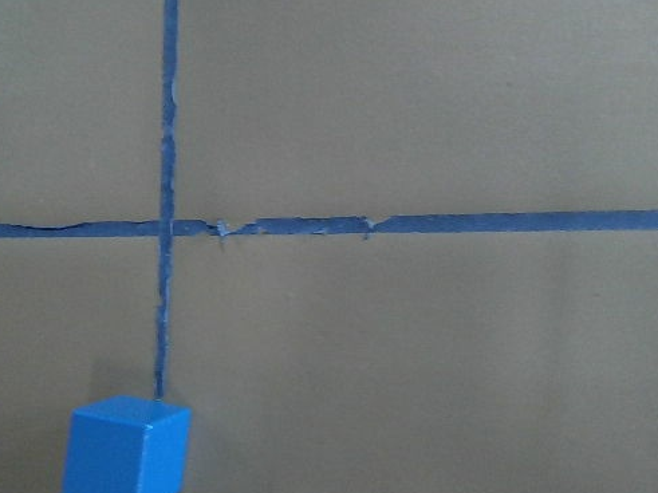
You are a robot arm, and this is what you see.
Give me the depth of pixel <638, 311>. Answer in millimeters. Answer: Somewhere near 317 millimeters.
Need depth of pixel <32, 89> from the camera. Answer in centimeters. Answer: The depth is 40.8 centimeters.
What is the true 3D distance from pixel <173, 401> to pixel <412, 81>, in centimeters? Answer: Close to 23.4 centimeters.
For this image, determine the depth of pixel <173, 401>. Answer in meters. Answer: Depth: 0.370 meters.
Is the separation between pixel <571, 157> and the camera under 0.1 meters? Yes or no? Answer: no
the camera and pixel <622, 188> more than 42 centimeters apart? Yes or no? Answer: no
